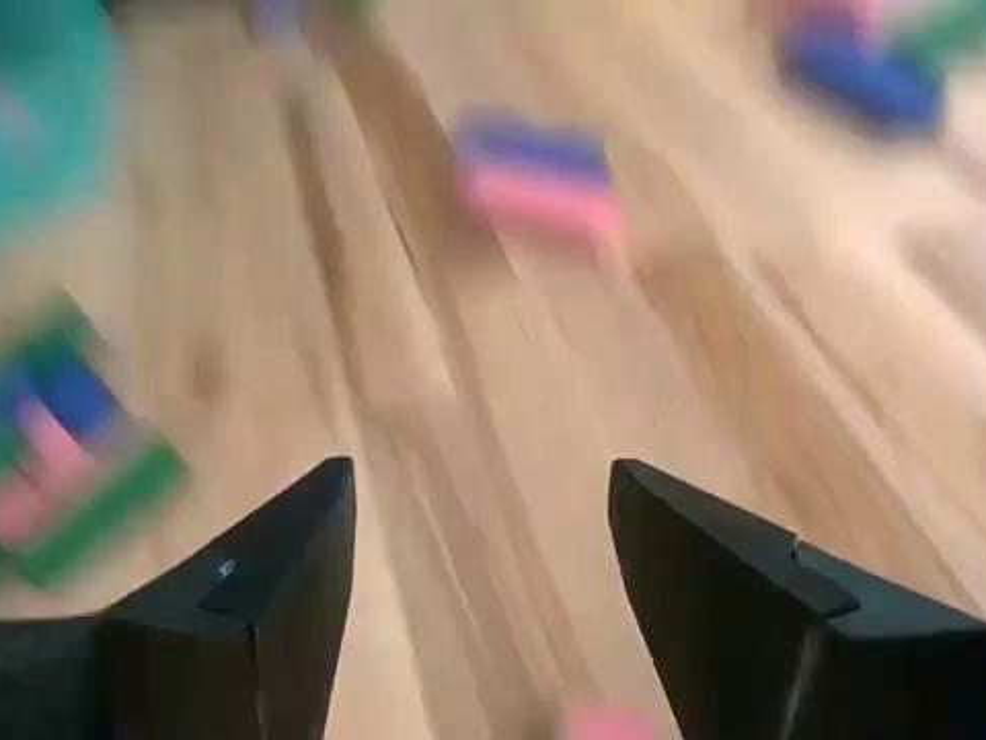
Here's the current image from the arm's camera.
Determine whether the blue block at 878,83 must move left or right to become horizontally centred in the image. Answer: Left
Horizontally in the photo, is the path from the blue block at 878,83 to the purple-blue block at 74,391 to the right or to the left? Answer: Left
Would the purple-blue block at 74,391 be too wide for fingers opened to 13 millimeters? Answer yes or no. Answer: Yes
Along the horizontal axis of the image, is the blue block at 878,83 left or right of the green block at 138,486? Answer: Right
